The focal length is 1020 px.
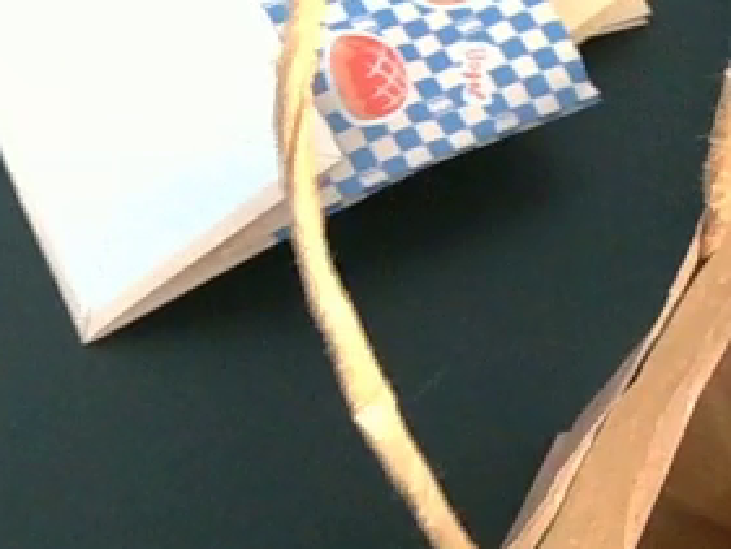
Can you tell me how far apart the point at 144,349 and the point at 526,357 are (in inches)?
7.12

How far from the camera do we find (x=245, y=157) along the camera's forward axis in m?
0.47

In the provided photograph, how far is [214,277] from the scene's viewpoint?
50.3 cm

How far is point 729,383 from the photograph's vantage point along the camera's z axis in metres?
0.38

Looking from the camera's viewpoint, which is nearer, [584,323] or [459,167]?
[584,323]

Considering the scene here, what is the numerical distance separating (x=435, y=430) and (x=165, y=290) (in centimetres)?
14.0

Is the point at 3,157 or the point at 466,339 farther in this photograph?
the point at 3,157

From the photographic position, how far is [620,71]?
1.906 feet

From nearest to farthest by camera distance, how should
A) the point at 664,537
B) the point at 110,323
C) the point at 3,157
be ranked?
the point at 664,537
the point at 110,323
the point at 3,157

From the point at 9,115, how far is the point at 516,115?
252 mm

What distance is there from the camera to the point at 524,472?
45.7 centimetres

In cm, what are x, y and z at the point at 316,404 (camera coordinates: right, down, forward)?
(-2.3, 6.1, 47.1)

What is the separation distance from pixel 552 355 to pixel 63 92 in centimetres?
27.1

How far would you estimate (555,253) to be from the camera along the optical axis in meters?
0.52

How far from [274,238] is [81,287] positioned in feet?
0.31

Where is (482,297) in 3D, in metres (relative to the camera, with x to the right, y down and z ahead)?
(0.058, 0.012, 0.503)

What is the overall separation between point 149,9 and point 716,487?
344 mm

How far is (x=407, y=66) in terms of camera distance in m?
0.52

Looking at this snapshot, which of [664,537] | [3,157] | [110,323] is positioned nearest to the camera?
[664,537]

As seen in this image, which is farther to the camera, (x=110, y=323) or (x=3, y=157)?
(x=3, y=157)

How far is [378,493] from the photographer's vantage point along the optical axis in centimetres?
45.0

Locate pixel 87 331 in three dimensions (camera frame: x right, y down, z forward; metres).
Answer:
(-0.130, 0.027, 0.482)

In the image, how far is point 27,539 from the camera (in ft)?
1.42
